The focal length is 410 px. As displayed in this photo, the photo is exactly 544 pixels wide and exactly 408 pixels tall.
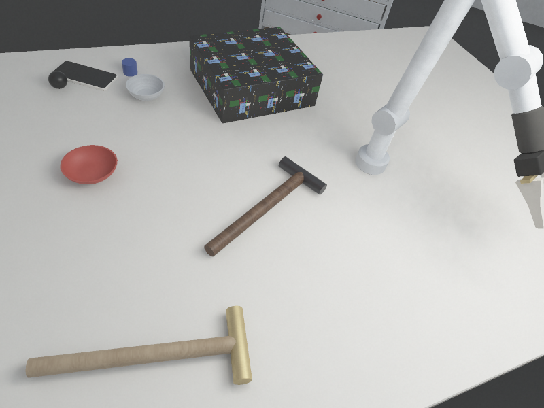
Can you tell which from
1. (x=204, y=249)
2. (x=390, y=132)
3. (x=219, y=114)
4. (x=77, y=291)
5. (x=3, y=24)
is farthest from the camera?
(x=3, y=24)

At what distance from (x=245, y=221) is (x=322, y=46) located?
2.478 feet

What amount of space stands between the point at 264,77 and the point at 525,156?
553 mm

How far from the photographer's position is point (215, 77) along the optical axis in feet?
2.997

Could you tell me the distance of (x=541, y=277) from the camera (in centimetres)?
79.1

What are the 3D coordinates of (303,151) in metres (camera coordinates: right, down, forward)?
(0.072, -0.119, 0.932)

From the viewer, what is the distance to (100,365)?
0.560 metres

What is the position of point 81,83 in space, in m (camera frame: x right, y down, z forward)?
(-0.452, -0.285, 0.972)

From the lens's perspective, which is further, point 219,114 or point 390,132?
point 219,114

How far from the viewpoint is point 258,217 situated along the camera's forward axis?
0.770m

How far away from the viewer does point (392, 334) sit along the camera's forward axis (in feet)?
2.202

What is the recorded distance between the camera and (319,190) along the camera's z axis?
83.4 cm

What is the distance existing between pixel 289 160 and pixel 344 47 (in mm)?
601

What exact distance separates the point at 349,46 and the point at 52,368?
115.9 centimetres

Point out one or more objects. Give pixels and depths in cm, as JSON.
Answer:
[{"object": "cylinder", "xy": [129, 67], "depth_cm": 100.7}, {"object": "bowl", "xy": [88, 164], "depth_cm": 81.3}, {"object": "box", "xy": [253, 73], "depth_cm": 94.3}, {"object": "phone", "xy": [87, 75], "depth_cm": 99.0}]

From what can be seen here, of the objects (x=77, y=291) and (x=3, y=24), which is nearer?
(x=77, y=291)

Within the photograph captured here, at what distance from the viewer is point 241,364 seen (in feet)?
1.902

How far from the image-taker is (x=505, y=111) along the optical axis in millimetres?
1164
